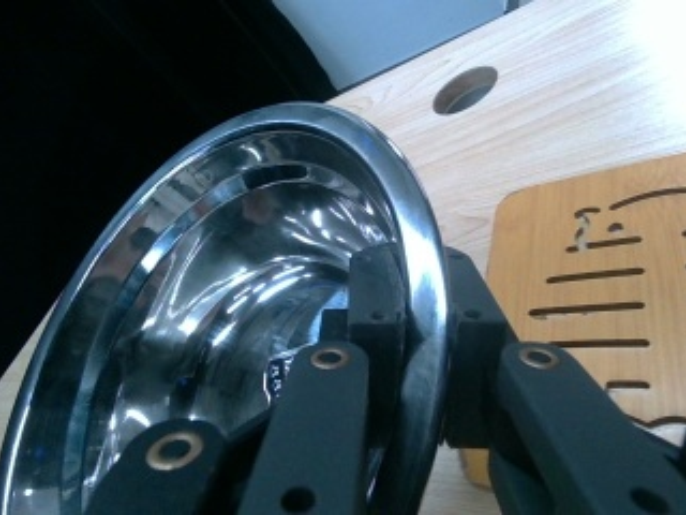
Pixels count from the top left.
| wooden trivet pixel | (x=682, y=290) |
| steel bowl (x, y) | (x=232, y=322) |
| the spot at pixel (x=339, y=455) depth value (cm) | 5 |
